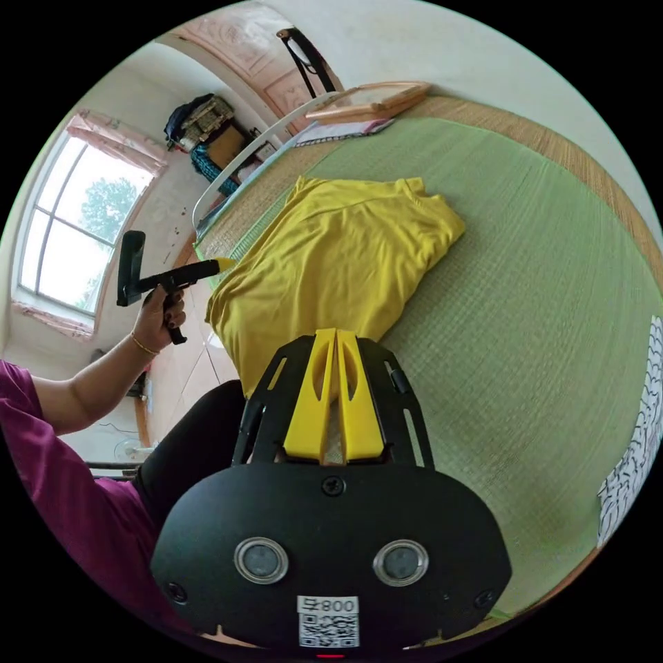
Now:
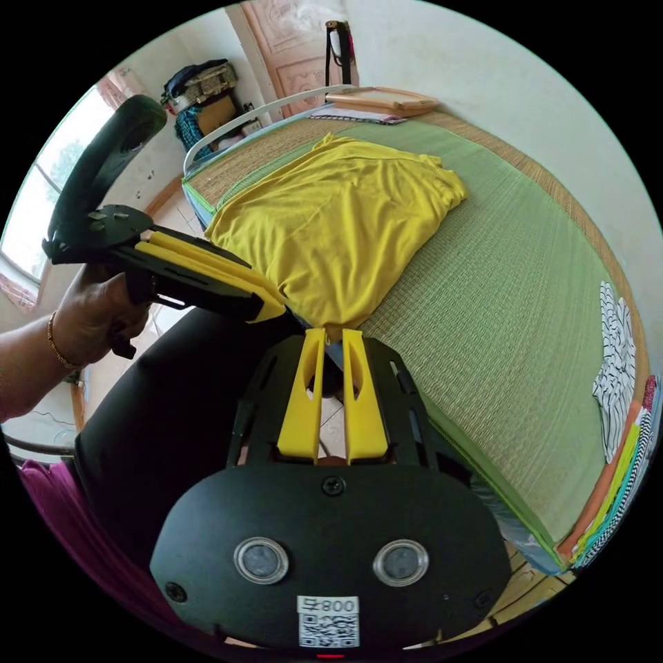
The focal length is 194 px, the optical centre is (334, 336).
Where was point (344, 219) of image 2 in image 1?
[297, 317]
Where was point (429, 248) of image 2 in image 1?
[390, 340]
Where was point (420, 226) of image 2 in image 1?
[376, 315]
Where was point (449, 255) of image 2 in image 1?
[414, 348]
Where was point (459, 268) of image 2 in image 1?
[424, 366]
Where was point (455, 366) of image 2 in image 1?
hidden
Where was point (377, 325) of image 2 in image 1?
hidden
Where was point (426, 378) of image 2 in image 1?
hidden
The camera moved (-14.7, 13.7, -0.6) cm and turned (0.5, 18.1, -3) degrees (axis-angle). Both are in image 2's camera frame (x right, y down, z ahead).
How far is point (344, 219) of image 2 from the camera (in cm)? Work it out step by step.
Same point in image 1: (297, 317)
Lens distortion: too large to triangulate
Estimated depth ≈ 24.9 cm
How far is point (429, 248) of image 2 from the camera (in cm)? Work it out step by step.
Same point in image 1: (390, 340)
Lens distortion: too large to triangulate
Estimated depth ≈ 24.7 cm
